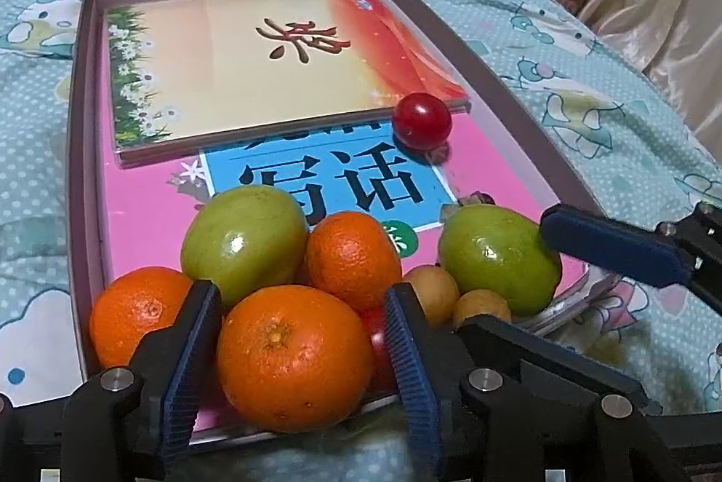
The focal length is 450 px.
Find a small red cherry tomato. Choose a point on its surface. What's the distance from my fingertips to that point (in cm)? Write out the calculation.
Where the fingertips would meet: at (305, 295), depth ≈ 13.1 cm
Small red cherry tomato: at (422, 119), depth ≈ 21.7 cm
Forward = object depth - fingertip depth = 21.7 - 13.1 = 8.6 cm
Right of the fingertips ≈ 5.8 cm
Down from the fingertips ≈ -6.4 cm
Straight-line distance = √(forward² + right² + down²) = √(8.6² + 5.8² + (-6.4)²) = 12.2 cm
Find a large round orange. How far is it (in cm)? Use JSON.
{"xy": [294, 357], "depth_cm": 9.8}
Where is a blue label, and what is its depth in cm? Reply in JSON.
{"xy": [304, 174], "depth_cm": 20.9}
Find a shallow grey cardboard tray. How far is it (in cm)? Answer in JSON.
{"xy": [81, 146], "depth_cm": 17.7}
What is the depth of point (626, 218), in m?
0.227
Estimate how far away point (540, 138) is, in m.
0.219
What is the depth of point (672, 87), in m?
1.064
